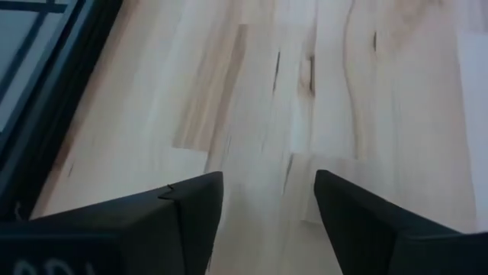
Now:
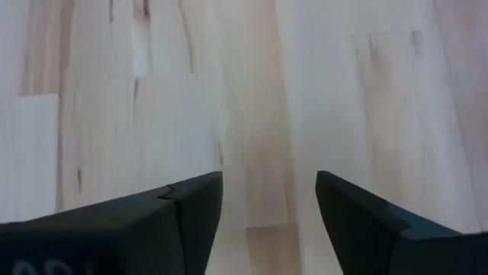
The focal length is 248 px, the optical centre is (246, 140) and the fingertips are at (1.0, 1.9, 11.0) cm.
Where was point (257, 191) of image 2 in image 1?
out of view
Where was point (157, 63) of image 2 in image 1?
[317, 141]
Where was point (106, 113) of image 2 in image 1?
[253, 186]
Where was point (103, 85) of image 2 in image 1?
[254, 155]
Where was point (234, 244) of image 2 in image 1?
out of view
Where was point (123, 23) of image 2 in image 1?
[285, 93]
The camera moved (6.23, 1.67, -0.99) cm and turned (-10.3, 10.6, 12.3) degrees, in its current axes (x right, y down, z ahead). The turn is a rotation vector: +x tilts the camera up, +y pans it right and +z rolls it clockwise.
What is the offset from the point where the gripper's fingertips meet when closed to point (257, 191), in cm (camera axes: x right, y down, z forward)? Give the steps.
Match in image 1: out of view, so can't triangulate
Estimated depth ≈ 13.3 cm
Right of the camera = (x − centre x) × depth ÷ focal length = (257 − 246) × 13.3 ÷ 248 = 0.6 cm
Down from the camera = (y − centre y) × depth ÷ focal length = (191 − 140) × 13.3 ÷ 248 = 2.7 cm
Offset = (right, down, depth) − fingertips = (0.6, 2.7, 13.3) − (1.0, 1.9, 11.0) = (-0.4, 0.8, 2.3) cm
If I closed now, would that point be between the fingertips? no
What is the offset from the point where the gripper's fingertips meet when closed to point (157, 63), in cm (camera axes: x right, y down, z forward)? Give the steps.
Match in image 1: (317, 141)
Lens distortion: small
Without the rotation = (317, 141) rotated by (10.3, -10.6, -12.3) degrees = (264, 87)
Disparity in x = 264 − 157 = 107 px
Pixels from centre = 264 − 246 = 18 px
Depth = (focal length × move right − pixels from centre × move ahead) ÷ disparity = (248 × 6.23 − 18 × (-0.99)) ÷ 107 = (1545.04 − (-17.82)) ÷ 107 = 1562.86 ÷ 107 = 14.6 cm
Right of the camera = (x − centre x) × depth ÷ focal length = (157 − 246) × 14.6 ÷ 248 = -5.2 cm
Down from the camera = (y − centre y) × depth ÷ focal length = (63 − 140) × 14.6 ÷ 248 = -4.5 cm
Offset = (right, down, depth) − fingertips = (-5.2, -4.5, 14.6) − (1.0, 1.9, 11.0) = (-6.2, -6.4, 3.6) cm
If I closed now, would that point be between the fingertips? no
